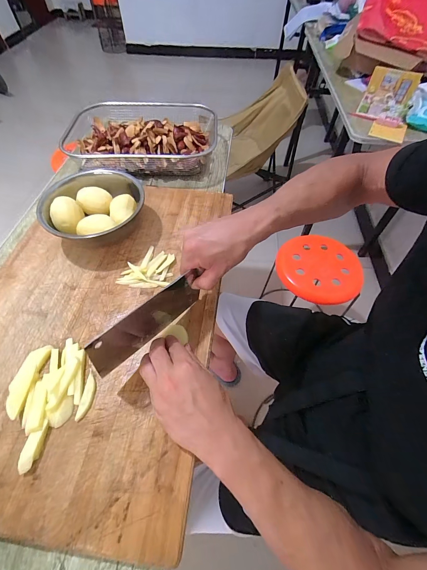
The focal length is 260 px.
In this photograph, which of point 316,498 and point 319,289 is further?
point 319,289

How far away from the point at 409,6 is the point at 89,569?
1796mm

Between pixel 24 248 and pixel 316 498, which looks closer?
pixel 316 498

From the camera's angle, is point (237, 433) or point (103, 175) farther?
point (103, 175)

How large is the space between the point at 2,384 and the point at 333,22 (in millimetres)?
1870

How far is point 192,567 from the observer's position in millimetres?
975

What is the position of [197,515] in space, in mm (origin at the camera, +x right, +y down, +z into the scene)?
(-30, 447, 512)

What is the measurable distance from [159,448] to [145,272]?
0.869ft

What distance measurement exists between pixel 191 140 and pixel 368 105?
25.00 inches

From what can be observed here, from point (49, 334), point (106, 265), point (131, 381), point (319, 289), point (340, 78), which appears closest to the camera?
point (131, 381)

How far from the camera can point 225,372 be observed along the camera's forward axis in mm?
1026

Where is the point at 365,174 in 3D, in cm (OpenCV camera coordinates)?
(21.4, -15.6, 37.2)

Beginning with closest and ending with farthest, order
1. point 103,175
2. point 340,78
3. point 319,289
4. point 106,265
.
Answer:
point 106,265, point 103,175, point 319,289, point 340,78

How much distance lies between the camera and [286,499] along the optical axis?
27.5 cm

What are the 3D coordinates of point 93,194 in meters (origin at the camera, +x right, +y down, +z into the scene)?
(-0.234, -0.176, 0.514)

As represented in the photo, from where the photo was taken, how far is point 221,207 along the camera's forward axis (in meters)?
0.569

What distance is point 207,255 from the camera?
34.0cm

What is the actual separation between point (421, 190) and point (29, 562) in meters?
0.631

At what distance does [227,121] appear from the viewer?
1.523 meters

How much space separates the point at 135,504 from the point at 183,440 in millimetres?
87

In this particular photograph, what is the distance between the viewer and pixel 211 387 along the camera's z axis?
0.310m

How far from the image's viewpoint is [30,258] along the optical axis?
1.591 ft

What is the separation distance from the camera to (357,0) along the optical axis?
4.000 feet
